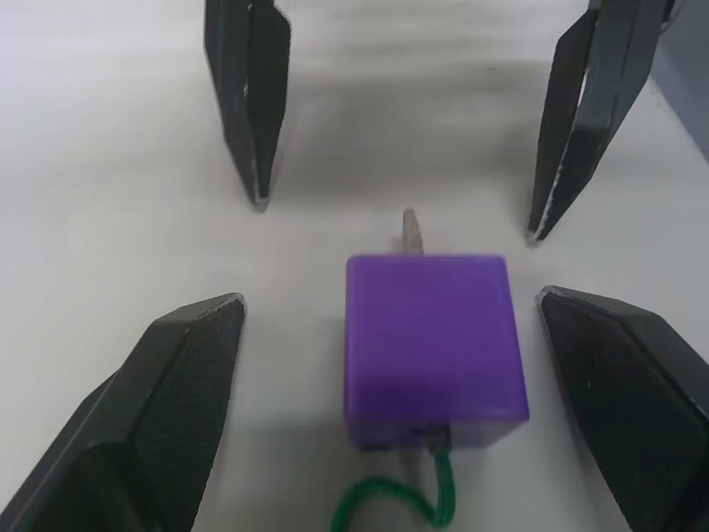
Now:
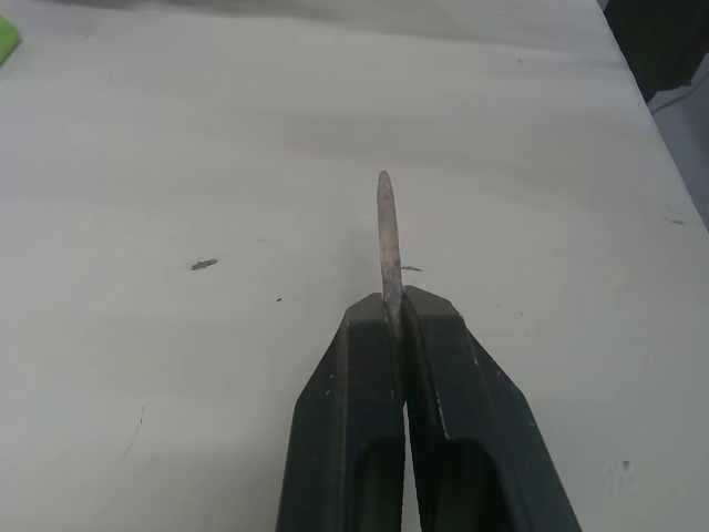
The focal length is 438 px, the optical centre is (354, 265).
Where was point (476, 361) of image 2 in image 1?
on the gripper
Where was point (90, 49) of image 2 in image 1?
out of view
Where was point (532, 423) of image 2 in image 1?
on the gripper
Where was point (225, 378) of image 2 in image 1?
out of view
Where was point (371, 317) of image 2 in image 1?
on the gripper
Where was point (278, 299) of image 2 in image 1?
out of view
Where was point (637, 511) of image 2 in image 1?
out of view
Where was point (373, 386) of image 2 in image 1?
on the gripper
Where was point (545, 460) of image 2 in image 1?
on the gripper
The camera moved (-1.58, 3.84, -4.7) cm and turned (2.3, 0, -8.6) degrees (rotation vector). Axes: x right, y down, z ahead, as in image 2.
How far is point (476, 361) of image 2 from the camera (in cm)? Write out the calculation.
Same point in image 1: it moves with the camera, so can't triangulate
Depth ≈ 6.9 cm
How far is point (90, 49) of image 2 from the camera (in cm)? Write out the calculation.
Same point in image 1: out of view, so can't triangulate
Depth ≈ 18.5 cm
